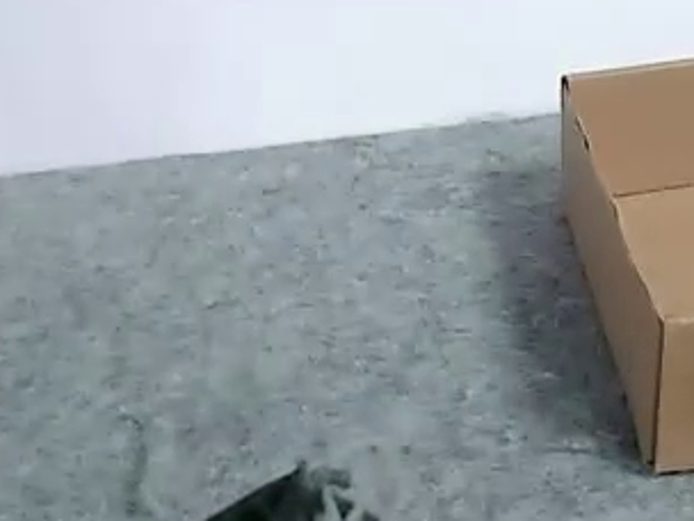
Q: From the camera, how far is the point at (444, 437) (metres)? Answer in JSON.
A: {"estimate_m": 0.295}
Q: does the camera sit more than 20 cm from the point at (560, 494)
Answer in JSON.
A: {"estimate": true}
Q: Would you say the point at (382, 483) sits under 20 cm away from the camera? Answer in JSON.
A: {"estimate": false}
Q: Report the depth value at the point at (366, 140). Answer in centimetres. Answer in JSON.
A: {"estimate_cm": 46.4}
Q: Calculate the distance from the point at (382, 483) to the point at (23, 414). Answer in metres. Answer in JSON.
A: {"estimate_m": 0.125}
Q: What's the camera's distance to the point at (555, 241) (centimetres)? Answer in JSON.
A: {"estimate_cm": 37.4}
